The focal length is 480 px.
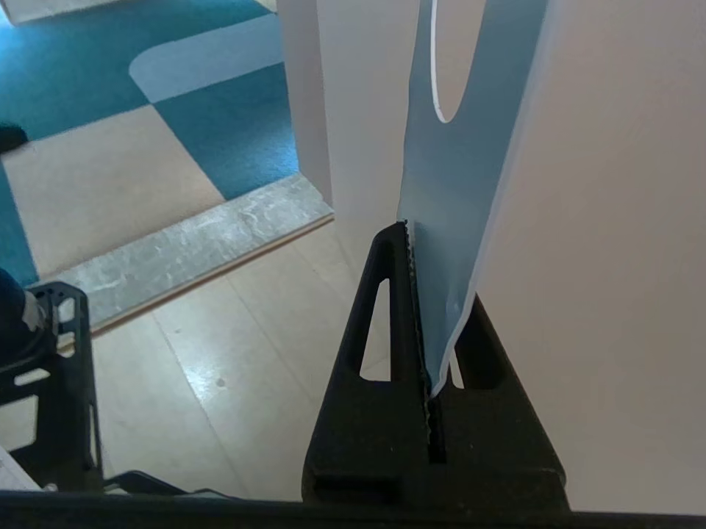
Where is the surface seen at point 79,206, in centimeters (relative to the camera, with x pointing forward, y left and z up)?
(144.5, 82.4, 17.4)

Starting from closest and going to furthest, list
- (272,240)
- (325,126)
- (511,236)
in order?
(511,236) → (325,126) → (272,240)

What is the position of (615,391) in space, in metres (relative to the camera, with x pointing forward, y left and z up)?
(0.346, -0.196, -0.095)

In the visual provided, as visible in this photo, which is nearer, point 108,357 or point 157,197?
point 108,357

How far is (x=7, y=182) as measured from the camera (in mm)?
1542

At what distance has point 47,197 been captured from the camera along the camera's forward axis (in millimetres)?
1485

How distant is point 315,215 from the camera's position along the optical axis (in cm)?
135.8

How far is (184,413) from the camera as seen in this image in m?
1.01

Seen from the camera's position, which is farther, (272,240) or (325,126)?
(272,240)

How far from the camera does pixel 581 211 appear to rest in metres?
0.33

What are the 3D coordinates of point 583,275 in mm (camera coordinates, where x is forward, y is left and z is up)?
(345, -171, -8)

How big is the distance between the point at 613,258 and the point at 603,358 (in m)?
0.08

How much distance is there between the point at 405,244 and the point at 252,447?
944 mm

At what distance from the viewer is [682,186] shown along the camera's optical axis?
246 mm

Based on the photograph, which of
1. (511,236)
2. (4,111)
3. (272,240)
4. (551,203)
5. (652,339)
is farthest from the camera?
(4,111)

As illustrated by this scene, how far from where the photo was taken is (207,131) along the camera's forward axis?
1.66 m

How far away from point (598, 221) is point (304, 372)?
0.83 m

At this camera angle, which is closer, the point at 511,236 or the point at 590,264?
the point at 590,264

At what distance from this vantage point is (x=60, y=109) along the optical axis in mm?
1812

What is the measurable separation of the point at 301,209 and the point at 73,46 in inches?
61.63

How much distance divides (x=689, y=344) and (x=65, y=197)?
1.64 metres

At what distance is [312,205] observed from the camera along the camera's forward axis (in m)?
1.38

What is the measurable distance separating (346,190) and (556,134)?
0.73m
